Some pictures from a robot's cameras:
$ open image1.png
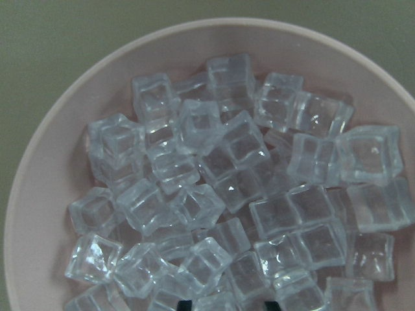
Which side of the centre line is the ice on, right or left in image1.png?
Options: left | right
left
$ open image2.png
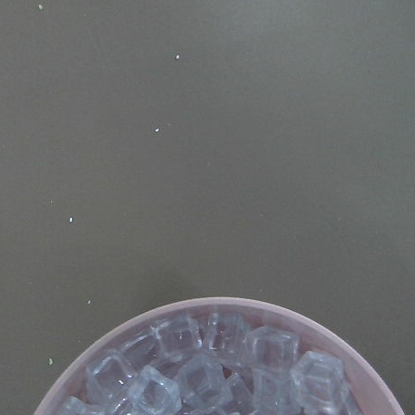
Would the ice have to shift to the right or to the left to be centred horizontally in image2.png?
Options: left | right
left
